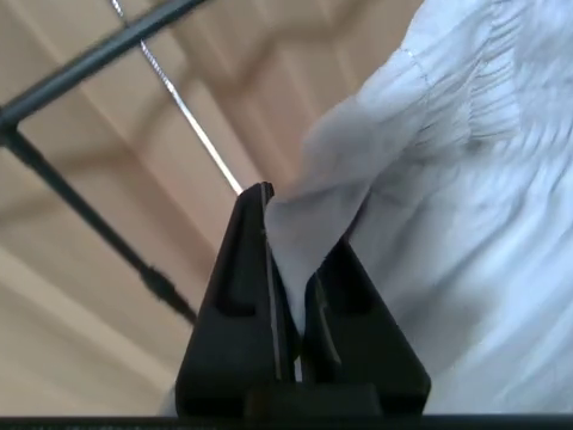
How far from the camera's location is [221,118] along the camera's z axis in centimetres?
60.2

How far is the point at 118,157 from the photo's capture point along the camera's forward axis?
0.63 metres

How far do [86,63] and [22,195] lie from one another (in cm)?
36.1

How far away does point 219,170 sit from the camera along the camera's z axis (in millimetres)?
666

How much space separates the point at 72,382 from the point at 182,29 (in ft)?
2.83

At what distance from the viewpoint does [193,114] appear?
0.59 metres

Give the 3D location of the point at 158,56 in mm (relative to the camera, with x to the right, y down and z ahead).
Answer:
(-179, -220, 527)

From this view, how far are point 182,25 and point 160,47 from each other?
5.8 centimetres

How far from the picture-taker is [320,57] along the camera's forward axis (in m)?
0.64

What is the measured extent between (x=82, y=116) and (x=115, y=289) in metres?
0.38

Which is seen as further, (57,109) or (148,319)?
(148,319)

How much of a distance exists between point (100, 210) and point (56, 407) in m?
0.66

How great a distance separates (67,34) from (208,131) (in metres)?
0.23

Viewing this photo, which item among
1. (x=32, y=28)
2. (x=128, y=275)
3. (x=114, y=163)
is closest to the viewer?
(x=32, y=28)

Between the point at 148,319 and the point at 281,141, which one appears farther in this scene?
the point at 148,319

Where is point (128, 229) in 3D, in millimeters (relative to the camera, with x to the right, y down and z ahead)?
(-290, 27, 690)

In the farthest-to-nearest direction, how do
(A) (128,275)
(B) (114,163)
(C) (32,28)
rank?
(A) (128,275) → (B) (114,163) → (C) (32,28)

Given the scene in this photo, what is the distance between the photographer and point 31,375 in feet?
2.79

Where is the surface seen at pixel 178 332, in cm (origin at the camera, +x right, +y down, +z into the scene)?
(-26.7, 28.9, 94.1)

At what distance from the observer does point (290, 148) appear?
0.73 metres

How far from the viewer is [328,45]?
2.078 feet

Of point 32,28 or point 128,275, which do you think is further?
point 128,275

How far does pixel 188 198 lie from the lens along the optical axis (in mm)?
719
